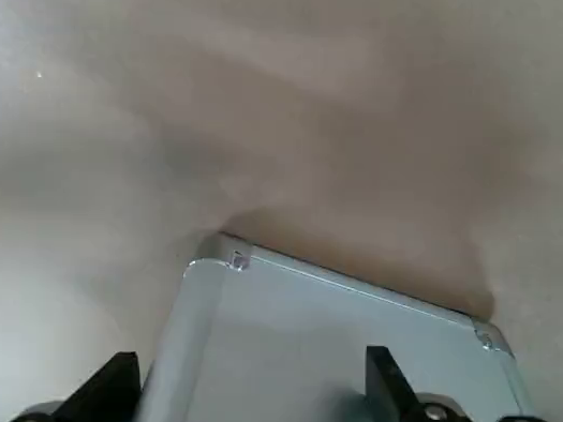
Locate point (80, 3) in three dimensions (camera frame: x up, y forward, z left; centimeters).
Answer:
(7.0, 13.8, 6.8)

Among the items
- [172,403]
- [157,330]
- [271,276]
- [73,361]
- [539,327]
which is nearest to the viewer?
[172,403]

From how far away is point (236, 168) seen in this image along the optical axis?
6.74 inches

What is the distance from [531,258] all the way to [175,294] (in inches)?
6.82

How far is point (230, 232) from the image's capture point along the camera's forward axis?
192 millimetres

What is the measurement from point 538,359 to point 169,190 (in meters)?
0.213

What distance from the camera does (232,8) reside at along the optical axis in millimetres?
135

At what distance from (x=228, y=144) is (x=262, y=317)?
0.225 feet

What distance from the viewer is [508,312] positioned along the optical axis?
206mm

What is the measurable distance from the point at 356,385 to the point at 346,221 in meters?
0.067

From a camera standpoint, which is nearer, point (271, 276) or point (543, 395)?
point (271, 276)

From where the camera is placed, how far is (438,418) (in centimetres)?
9.5

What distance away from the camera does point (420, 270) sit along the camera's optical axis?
0.195 m

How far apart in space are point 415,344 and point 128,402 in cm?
11.3

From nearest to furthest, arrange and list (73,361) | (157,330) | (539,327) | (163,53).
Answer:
(163,53) < (539,327) < (157,330) < (73,361)

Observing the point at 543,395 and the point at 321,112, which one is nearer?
the point at 321,112

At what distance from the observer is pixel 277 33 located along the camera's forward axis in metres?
0.138

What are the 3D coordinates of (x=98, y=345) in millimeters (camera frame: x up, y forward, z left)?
(-83, 256, 114)

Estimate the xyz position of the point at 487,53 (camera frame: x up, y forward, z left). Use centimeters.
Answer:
(5.2, 13.6, -6.8)

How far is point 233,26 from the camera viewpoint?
138 mm

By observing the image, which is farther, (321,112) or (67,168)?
(67,168)

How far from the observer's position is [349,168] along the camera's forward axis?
16.6 cm

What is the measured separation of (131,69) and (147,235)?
8.0cm
